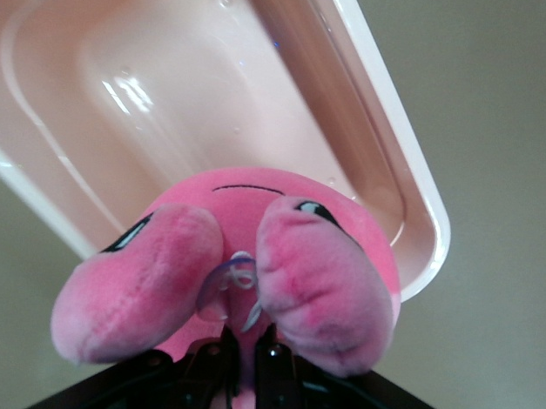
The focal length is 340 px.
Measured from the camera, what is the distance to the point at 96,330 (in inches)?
3.73

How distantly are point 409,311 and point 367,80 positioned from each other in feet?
1.15

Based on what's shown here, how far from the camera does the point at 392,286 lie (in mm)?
141

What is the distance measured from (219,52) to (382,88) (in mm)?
163

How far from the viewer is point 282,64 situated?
0.32 metres

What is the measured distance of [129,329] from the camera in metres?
0.10

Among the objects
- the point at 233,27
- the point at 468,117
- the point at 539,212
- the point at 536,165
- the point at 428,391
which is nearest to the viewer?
the point at 233,27

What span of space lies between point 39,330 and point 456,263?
0.55m

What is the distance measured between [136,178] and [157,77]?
10.5cm

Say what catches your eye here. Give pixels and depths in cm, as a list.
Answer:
- toy (259, 255): 11.9 cm
- box (379, 168): 32.1 cm

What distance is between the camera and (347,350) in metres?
0.10

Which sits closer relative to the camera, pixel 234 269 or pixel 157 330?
pixel 157 330

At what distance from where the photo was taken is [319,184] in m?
0.16

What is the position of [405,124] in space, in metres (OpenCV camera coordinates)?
(0.094, -0.057, 0.237)

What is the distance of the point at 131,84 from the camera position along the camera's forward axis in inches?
12.61

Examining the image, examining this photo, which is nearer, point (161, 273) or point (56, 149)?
point (161, 273)

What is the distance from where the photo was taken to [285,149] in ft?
1.14

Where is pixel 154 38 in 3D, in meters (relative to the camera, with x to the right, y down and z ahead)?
(-0.108, -0.151, 0.306)
